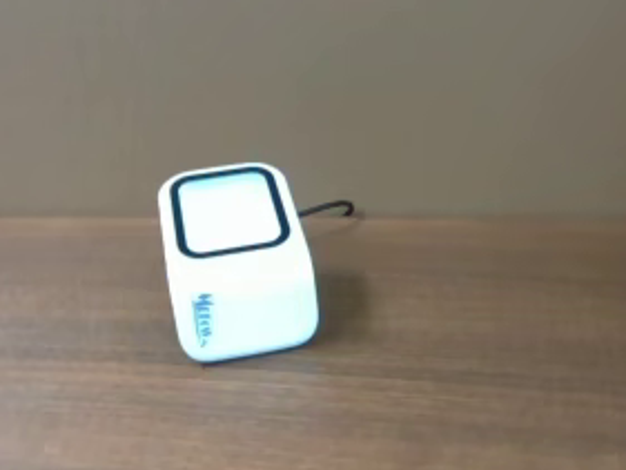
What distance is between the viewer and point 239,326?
44.6 cm

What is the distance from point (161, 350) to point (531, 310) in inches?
9.66

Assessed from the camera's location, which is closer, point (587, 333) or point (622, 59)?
point (587, 333)

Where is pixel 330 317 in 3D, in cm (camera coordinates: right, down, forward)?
(1.2, 5.6, 49.3)

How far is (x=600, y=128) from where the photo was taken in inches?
22.33

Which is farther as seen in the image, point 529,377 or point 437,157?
point 437,157

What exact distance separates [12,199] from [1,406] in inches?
13.13

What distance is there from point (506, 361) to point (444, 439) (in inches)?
3.12

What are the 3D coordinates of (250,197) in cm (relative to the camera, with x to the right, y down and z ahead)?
(-4.2, -2.5, 48.9)

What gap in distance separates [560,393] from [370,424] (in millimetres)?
107

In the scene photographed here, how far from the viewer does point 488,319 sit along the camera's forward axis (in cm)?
47.3

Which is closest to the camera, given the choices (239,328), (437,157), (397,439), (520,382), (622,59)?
(397,439)

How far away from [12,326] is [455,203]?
365 mm

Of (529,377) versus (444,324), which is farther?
(444,324)

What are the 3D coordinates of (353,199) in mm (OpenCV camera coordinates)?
(36, -31, 640)

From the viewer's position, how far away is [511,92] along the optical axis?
1.866 ft

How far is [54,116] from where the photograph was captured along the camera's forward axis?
664 millimetres

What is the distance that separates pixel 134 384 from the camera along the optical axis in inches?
17.40

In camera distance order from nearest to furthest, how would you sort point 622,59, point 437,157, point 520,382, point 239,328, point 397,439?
point 397,439 < point 520,382 < point 239,328 < point 622,59 < point 437,157

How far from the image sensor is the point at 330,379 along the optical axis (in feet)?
1.408

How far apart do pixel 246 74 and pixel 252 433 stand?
1.068 feet

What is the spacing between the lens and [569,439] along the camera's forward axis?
36.4cm

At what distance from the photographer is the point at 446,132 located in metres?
0.595
